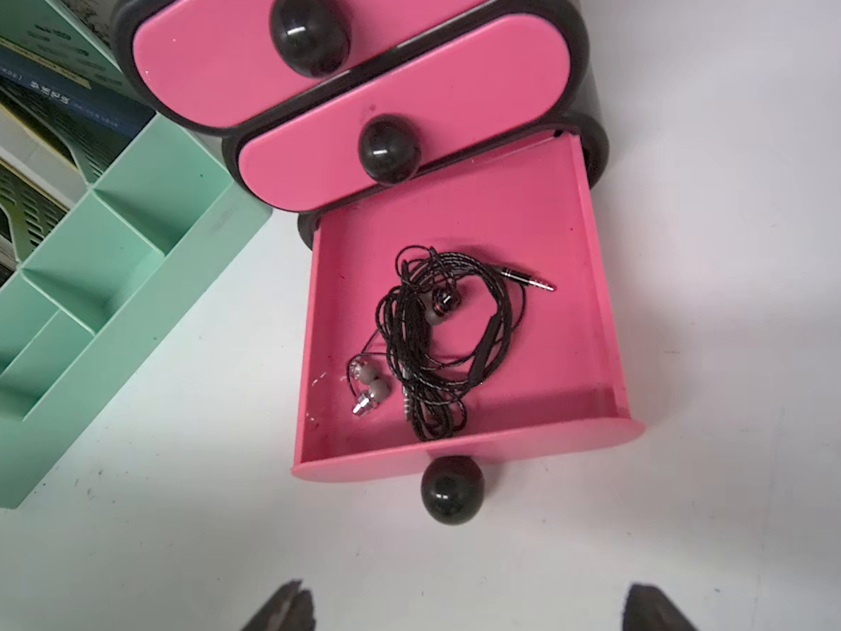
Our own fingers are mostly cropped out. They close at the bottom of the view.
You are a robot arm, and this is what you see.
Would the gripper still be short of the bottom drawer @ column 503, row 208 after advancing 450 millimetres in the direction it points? no
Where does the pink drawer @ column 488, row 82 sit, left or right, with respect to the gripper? right
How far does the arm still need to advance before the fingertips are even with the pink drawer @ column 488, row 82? 18.2 centimetres
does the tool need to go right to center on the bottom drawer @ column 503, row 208 yes
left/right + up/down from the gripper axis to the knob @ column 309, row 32 left: 5.7 centimetres, up: 10.5 centimetres
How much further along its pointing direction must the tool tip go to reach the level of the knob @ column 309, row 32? 14.4 centimetres
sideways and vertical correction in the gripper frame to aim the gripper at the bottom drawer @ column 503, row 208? right: 2.6 centimetres, up: 2.4 centimetres
